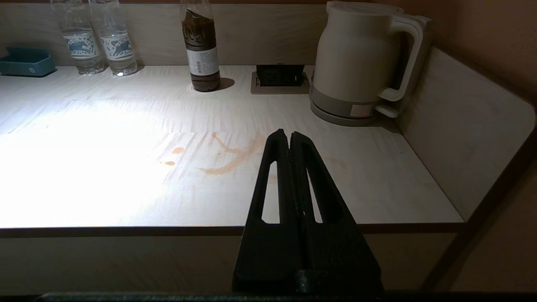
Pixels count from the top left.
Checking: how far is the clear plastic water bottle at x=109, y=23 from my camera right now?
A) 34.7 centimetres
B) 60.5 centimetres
B) 60.5 centimetres
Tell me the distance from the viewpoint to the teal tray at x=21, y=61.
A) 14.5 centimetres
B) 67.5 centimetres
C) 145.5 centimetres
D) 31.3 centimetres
B) 67.5 centimetres
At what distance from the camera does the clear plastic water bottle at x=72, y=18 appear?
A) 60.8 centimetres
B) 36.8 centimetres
A) 60.8 centimetres
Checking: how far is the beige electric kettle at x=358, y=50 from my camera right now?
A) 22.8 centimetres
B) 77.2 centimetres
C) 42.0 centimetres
C) 42.0 centimetres
